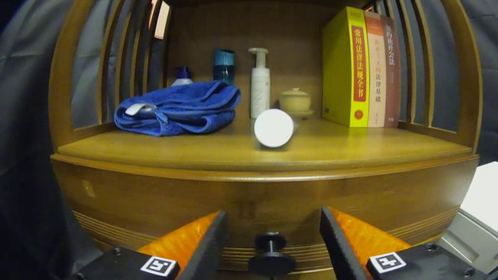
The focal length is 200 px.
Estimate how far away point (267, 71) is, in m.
0.468
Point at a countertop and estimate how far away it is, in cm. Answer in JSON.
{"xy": [355, 147], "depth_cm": 20.6}
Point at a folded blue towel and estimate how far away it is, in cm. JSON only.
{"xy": [178, 110], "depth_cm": 25.1}
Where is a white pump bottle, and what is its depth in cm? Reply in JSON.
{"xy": [260, 82], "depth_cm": 46.5}
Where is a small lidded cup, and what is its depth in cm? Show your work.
Location: (295, 100)
Edge pixels: (280, 107), (311, 100)
Apparent size = sqrt((311 - 280)^2 + (107 - 100)^2) = 32 px
Real size: about 7.2 cm
Distance = focal length * real size / apparent size = 200 * 7.2 / 32 = 45.0 cm
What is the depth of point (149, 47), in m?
0.361
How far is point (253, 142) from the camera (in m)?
0.227
